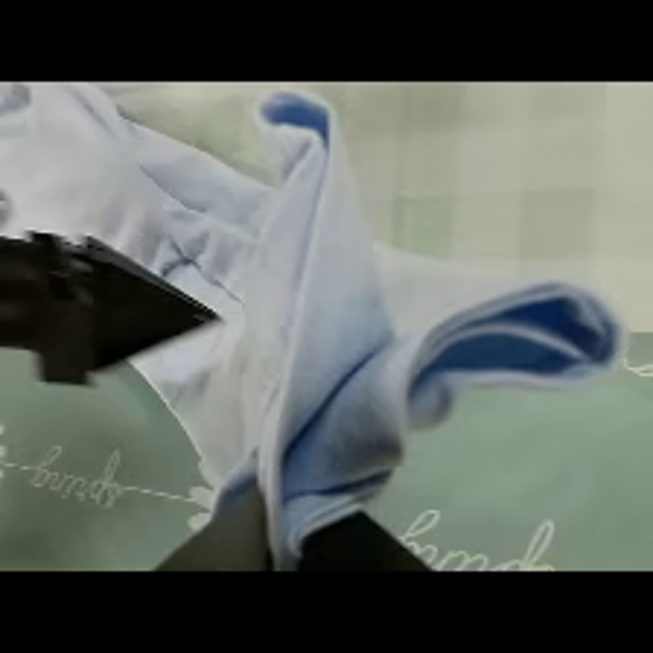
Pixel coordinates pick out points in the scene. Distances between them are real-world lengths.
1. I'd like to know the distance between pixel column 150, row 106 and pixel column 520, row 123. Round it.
approx. 28cm
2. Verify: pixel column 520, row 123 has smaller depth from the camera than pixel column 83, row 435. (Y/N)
Y
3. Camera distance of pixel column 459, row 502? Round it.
approx. 40cm
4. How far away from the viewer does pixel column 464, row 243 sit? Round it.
approx. 40cm
